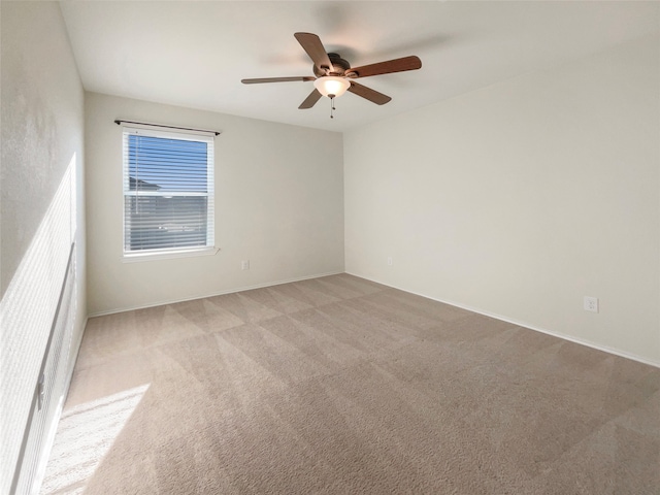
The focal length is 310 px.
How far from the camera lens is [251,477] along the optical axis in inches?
55.0

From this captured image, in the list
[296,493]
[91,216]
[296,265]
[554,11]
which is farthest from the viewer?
[296,265]

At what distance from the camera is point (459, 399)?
196 cm

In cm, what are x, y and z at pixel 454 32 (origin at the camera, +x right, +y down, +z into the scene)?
(89, -154, 223)

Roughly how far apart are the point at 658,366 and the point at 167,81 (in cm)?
481

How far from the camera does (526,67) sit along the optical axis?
9.23 ft

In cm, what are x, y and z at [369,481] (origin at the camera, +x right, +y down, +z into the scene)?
(18, 103, 138)

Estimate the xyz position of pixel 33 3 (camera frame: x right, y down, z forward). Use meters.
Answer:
(-1.28, -1.05, 1.35)

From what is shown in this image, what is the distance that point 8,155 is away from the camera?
3.34ft

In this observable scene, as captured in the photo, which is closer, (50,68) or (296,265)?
(50,68)

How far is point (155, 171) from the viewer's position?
12.2 ft

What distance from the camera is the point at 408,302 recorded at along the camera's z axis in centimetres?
387

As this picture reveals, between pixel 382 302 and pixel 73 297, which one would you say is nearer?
pixel 73 297

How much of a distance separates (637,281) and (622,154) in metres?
0.99

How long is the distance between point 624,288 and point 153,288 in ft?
15.3

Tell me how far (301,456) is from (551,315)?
2646 millimetres

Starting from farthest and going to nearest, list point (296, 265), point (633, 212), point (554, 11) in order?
point (296, 265) > point (633, 212) > point (554, 11)

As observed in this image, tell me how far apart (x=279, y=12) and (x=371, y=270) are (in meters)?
3.64

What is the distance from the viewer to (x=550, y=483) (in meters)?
1.36

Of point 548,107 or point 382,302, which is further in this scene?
point 382,302

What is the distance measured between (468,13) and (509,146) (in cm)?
152

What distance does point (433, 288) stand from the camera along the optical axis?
13.2ft

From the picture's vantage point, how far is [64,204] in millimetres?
2049
